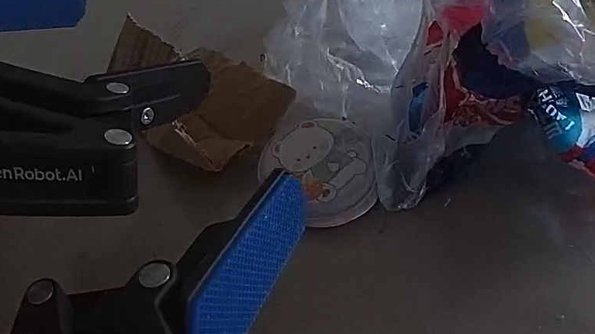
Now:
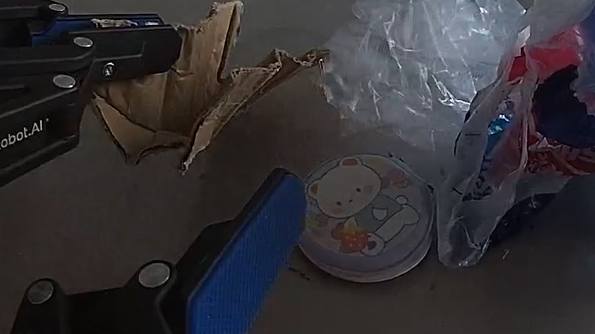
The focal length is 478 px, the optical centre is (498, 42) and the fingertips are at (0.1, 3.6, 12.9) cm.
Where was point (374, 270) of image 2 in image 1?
[327, 215]
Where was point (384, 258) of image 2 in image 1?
[336, 204]
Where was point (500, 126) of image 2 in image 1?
[425, 80]
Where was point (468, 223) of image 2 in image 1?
[404, 168]
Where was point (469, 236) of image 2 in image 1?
[405, 180]
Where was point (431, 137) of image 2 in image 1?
[372, 98]
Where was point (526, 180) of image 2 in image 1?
[457, 133]
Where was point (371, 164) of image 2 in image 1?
[326, 126]
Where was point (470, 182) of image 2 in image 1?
[401, 128]
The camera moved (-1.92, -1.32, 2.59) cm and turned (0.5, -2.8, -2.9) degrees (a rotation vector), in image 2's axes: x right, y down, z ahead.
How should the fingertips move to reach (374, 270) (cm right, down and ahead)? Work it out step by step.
Same point in image 1: (327, 215)
Lens distortion: too large to triangulate
Estimated depth ≈ 15.5 cm
Right of the camera ≈ -4.5 cm
Down from the camera ≈ 8.3 cm
Offset = (right, down, depth) - fingertips = (-4.5, 8.3, 15.5) - (0.1, 3.6, 12.9) = (-4.6, 4.7, 2.6) cm
If I closed now, would that point be between the fingertips? no
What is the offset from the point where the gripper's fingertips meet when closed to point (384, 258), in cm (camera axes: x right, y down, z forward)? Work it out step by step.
Same point in image 1: (336, 204)
Lens distortion: too large to triangulate
Estimated depth ≈ 15.7 cm
Right of the camera ≈ -4.1 cm
Down from the camera ≈ 7.8 cm
Offset = (right, down, depth) - fingertips = (-4.1, 7.8, 15.7) - (0.1, 3.6, 12.9) = (-4.2, 4.2, 2.8) cm
If I closed now, would that point be between the fingertips? no
